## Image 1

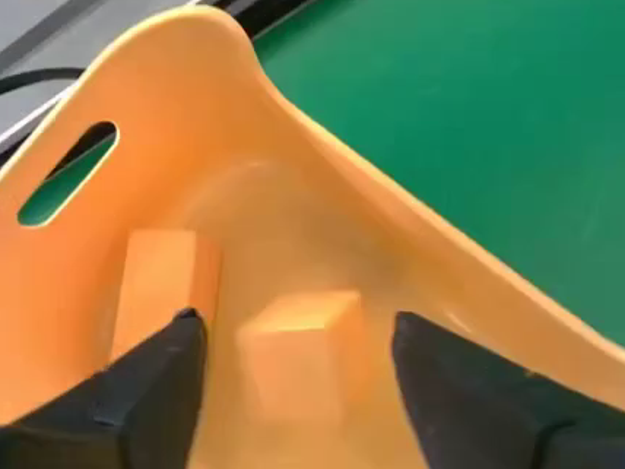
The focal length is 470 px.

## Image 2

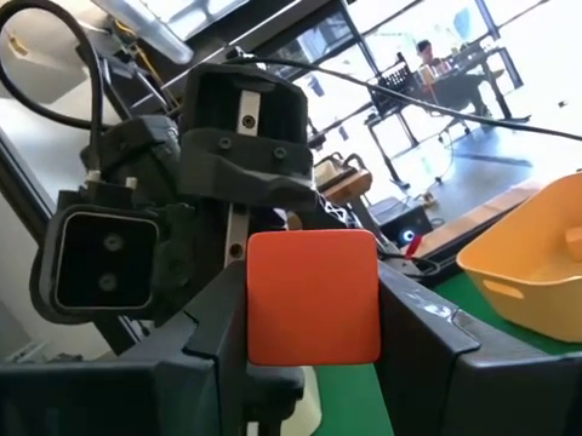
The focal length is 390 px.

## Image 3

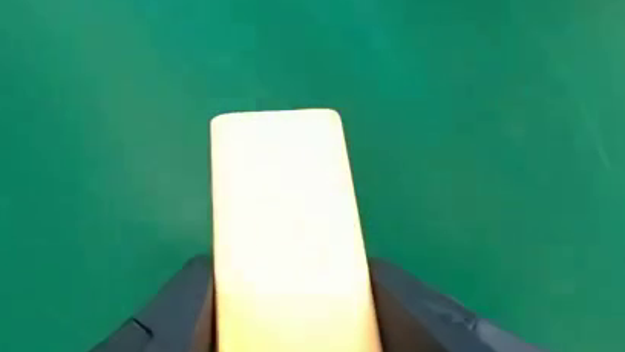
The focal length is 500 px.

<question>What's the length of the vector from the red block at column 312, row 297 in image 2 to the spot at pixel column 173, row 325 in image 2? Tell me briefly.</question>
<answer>3.4cm</answer>
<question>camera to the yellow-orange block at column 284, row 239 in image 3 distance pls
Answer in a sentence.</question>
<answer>I'd estimate 9.4cm.</answer>
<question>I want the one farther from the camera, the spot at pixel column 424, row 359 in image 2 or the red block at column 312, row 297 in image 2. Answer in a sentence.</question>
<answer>The red block at column 312, row 297 in image 2 sits farther back.</answer>
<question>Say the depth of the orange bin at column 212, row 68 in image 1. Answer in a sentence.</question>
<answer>It's about 15.3cm away.</answer>
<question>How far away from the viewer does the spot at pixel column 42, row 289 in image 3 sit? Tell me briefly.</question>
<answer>16.5cm.</answer>
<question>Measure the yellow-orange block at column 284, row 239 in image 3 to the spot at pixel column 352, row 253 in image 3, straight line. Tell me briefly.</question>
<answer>About 1.3cm, straight-line.</answer>
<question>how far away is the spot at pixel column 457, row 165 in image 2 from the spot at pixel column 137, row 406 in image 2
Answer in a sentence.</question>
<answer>That's roughly 392.8cm.</answer>
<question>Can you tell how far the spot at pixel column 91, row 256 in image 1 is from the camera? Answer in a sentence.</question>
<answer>Its depth is about 18.3cm.</answer>
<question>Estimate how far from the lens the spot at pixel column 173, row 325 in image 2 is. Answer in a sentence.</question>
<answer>The spot at pixel column 173, row 325 in image 2 sits about 6.9cm away.</answer>
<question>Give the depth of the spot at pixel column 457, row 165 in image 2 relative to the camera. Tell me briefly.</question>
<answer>Close to 361.8cm.</answer>
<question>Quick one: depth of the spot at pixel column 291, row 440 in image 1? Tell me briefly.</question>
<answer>Roughly 18.3cm from the viewpoint.</answer>
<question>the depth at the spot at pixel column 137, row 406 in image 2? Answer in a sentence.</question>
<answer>It's roughly 3.7cm from the lens.</answer>
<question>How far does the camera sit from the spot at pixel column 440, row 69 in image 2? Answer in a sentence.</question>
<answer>The spot at pixel column 440, row 69 in image 2 sits about 364.6cm away.</answer>
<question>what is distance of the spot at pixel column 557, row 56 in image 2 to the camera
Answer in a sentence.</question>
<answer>I'd say 365.5cm.</answer>
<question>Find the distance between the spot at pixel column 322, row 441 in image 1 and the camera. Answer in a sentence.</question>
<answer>Its depth is about 18.2cm.</answer>
